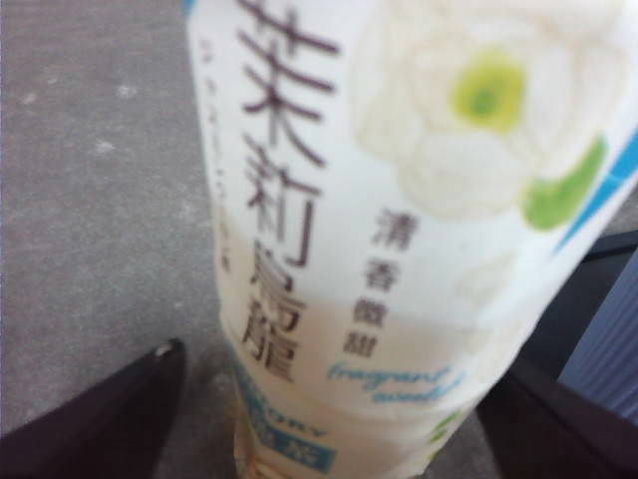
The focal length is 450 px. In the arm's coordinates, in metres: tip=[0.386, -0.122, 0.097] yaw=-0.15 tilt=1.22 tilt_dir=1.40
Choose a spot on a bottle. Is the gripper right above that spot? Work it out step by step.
Bottle: at (399, 250)
Spot straight below the gripper: (318, 463)
Error right in the picture ≈ 0.003 m
Error up in the picture ≈ -0.036 m (measured in the arm's xy plane; from this camera angle, the point appears above the landing spot)
Picture right, in the arm's axes = (cos(yaw), sin(yaw)) = (cos(-0.15), sin(-0.15)) = (0.989, -0.149)
Picture up, in the arm's axes = (-sin(yaw), cos(yaw)) = (0.149, 0.989)
Move = error right × picture right + error up × picture up = 0.003 × (0.989, -0.149) + (-0.036) × (0.149, 0.989) = (-0.002, -0.036) m
New position = tip + move = (0.386, -0.122) + (-0.002, -0.036) = (0.384, -0.158) m
Length of the move = √((-0.002)² + (-0.036)²) = 0.036 m
Lined up (within 0.02 m)? 0.036 ≥ 0.02, so no
